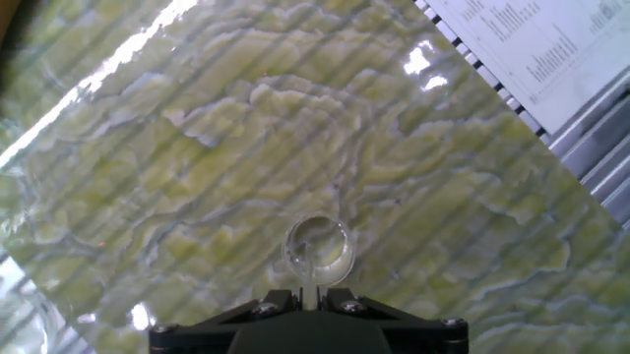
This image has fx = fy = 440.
Give me the depth of pixel (577, 226). Give it in metres.
=> 0.568 m.
Let me know the depth of pixel (269, 46). Give it in metres.
=> 0.574 m.
Is pixel (386, 122) more distant from the camera than 1 m?
=> No.
Give an estimate of the distance between pixel (386, 122) and pixel (269, 46). Give it in metres.
=> 0.180 m.
How far into the scene is pixel (593, 232), counting from the camera? Give it in metres.
=> 0.568 m.
depth of pixel (474, 50)
Give it in metres.
=> 0.572 m.
Give me the depth of pixel (517, 169). Give it in metres.
=> 0.570 m.
